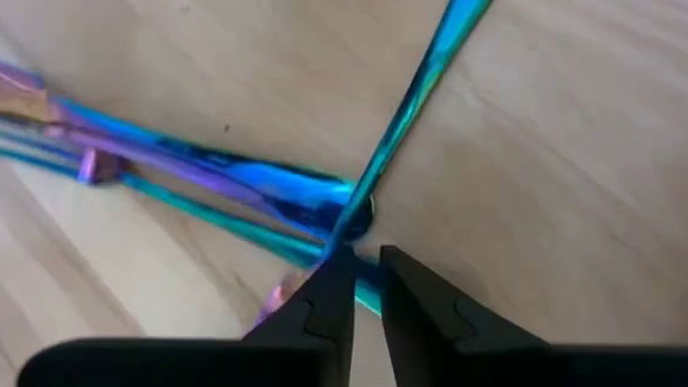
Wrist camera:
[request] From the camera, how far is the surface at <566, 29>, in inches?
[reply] It's about 3.9 in away.
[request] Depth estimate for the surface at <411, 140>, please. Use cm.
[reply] That's 11.3 cm.
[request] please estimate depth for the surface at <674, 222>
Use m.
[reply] Around 0.095 m.
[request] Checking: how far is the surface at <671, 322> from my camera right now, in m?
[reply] Approximately 0.096 m.
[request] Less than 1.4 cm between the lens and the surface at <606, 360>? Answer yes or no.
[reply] no
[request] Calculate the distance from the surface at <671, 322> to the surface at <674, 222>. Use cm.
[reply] 2.4 cm
